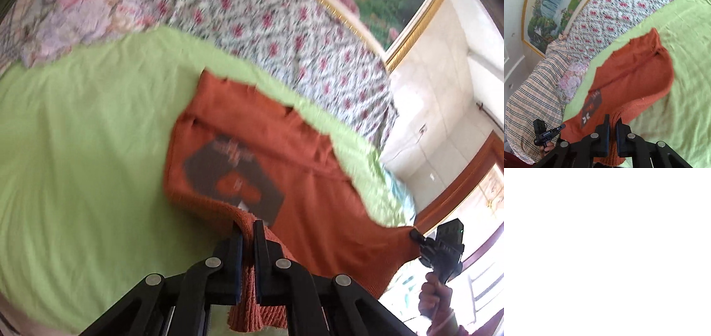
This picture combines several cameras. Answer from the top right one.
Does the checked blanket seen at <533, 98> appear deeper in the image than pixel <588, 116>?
Yes
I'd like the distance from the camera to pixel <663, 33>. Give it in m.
Roughly 0.313 metres.
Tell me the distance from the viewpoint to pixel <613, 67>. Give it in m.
It's roughly 0.469 metres from the lens.
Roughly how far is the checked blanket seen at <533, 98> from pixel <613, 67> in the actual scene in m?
0.694 metres or so.
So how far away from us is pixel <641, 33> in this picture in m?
It's roughly 0.463 metres from the lens.
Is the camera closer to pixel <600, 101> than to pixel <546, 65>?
Yes
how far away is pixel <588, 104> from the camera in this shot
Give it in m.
I'd estimate 0.477 metres.
